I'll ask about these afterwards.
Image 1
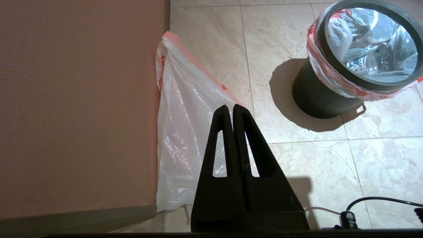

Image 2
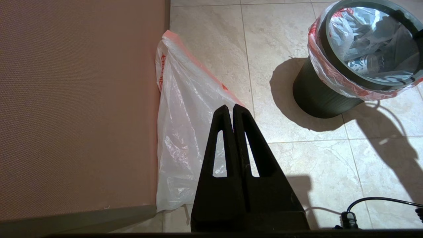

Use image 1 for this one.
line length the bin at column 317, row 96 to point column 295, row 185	28.0 centimetres
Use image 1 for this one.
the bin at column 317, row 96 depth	62.8 centimetres
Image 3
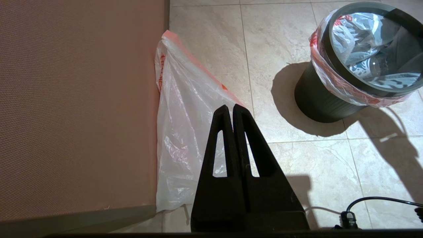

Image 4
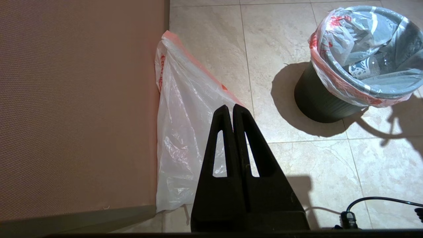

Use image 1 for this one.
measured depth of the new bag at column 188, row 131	52.3 centimetres
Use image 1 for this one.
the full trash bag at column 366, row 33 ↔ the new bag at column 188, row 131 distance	52.1 centimetres
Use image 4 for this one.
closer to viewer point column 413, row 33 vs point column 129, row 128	point column 129, row 128
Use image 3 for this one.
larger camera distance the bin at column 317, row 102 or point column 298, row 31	point column 298, row 31
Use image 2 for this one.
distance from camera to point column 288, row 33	86.3 centimetres
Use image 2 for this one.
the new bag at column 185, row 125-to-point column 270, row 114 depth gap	22.4 centimetres
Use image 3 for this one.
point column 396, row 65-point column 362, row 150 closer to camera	point column 396, row 65
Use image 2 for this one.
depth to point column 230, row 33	85.4 centimetres
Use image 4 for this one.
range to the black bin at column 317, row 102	64.5 centimetres
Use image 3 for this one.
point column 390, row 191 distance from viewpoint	66.2 centimetres
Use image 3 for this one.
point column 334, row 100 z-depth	57.7 centimetres
